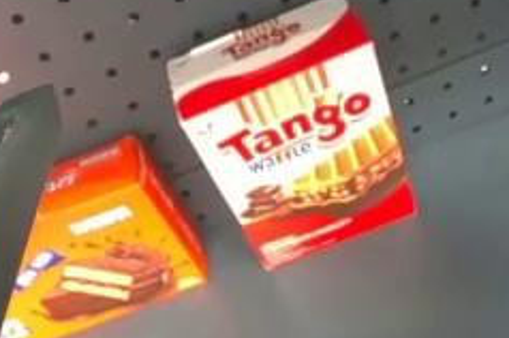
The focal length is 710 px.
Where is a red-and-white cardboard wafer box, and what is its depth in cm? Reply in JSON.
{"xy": [279, 90], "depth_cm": 30.2}
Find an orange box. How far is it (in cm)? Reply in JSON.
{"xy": [112, 253], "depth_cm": 35.4}
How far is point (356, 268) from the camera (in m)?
0.388
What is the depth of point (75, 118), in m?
0.341
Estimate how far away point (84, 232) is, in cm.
34.2
